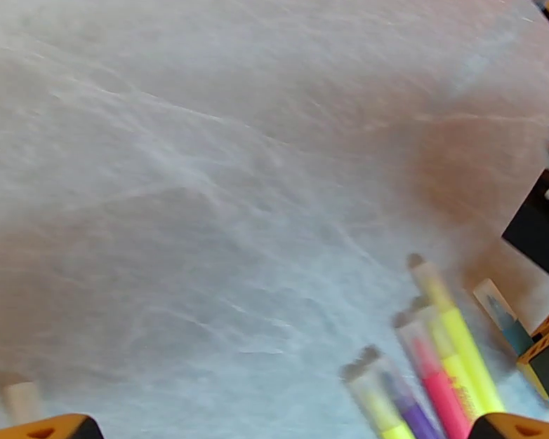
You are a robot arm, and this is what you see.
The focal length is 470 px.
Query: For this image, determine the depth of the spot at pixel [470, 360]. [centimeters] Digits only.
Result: 27.4
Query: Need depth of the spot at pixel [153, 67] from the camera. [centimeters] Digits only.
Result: 30.4
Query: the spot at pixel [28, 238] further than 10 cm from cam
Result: Yes
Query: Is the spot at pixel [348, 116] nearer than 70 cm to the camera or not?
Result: Yes
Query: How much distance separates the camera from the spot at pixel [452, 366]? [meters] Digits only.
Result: 0.268
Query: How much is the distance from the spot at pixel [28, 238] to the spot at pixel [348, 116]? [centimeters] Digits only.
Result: 23.7
